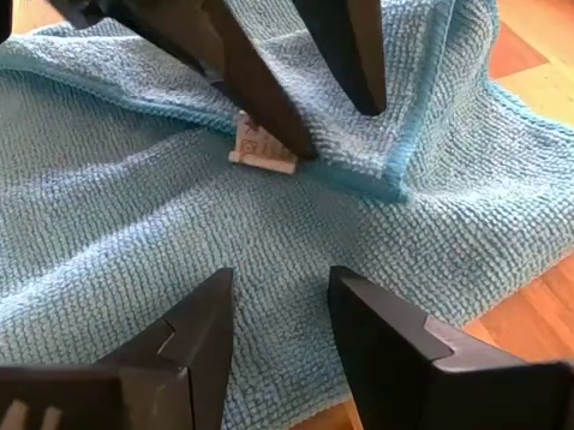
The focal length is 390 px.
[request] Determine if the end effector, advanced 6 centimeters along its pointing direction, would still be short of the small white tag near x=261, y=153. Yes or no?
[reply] no
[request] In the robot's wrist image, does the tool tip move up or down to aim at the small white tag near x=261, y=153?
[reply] up
